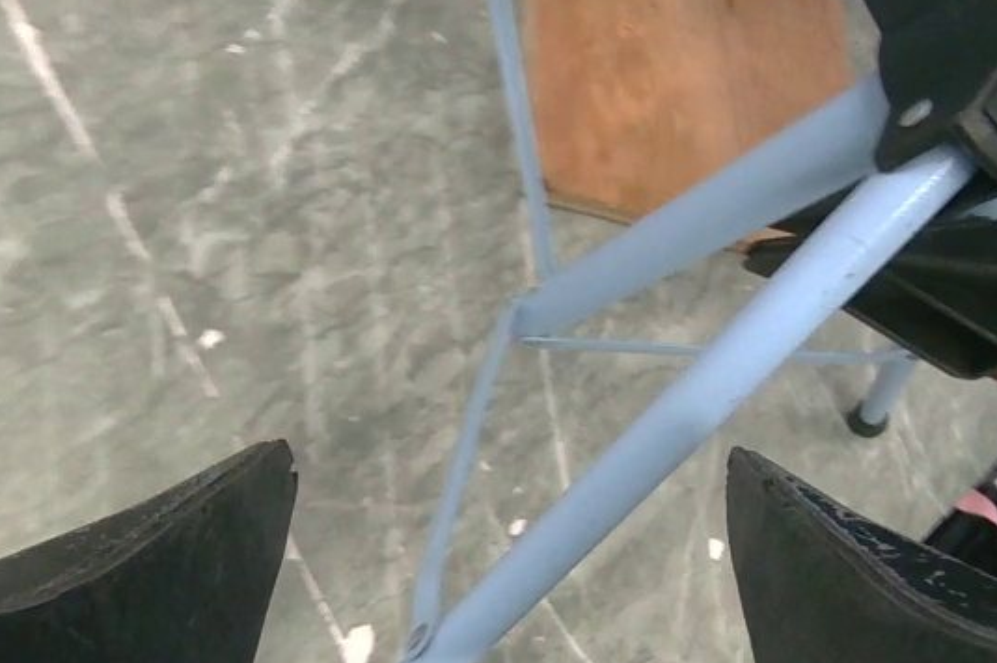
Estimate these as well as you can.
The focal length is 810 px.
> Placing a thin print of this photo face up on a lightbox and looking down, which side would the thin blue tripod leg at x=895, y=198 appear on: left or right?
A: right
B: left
A
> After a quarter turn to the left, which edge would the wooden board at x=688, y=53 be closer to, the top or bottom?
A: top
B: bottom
A
